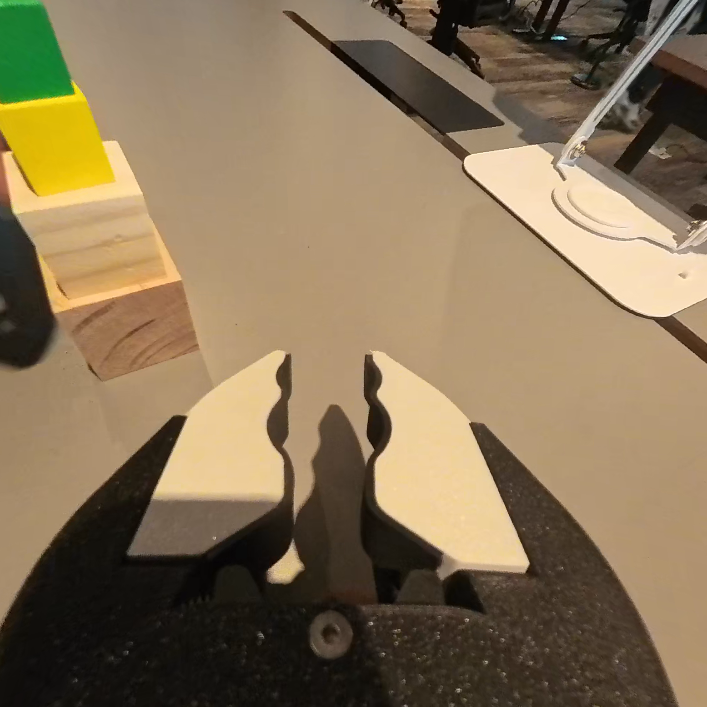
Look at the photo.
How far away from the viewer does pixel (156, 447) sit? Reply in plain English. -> The depth is 7.8 cm.
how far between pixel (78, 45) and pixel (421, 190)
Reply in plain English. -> roughly 40.3 cm
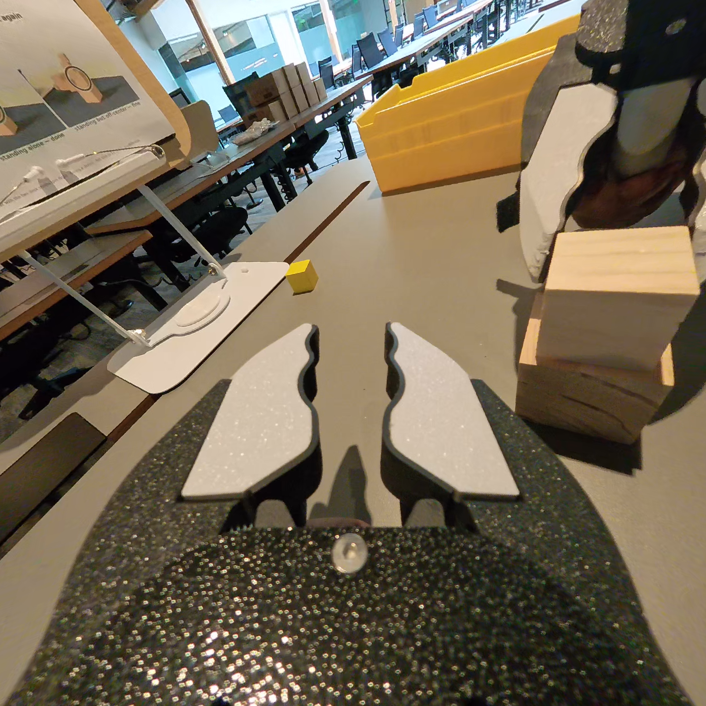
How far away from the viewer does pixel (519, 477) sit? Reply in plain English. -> The depth is 6.7 cm.
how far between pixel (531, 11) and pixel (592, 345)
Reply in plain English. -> roughly 775.1 cm
